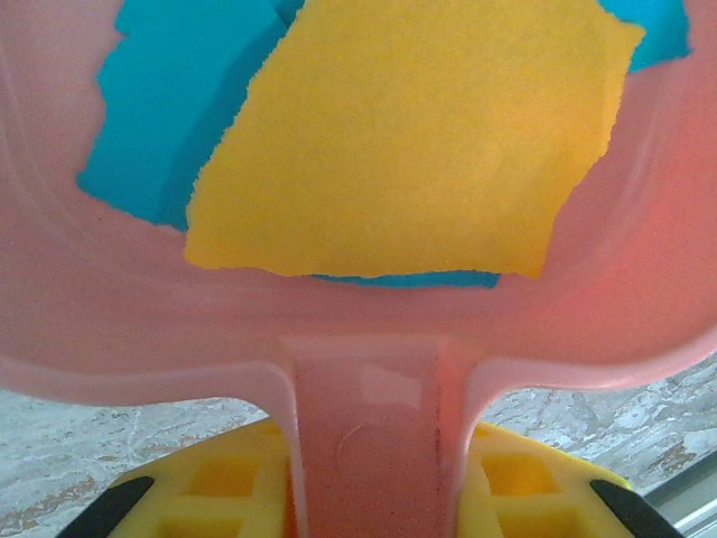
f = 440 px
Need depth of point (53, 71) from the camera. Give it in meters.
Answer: 0.078 m
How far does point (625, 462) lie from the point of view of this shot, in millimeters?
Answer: 176 mm
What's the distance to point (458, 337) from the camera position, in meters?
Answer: 0.073 m
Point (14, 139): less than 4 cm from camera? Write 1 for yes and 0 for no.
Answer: 0
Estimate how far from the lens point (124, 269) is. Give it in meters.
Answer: 0.083 m
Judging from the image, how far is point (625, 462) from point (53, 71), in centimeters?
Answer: 22.1 cm
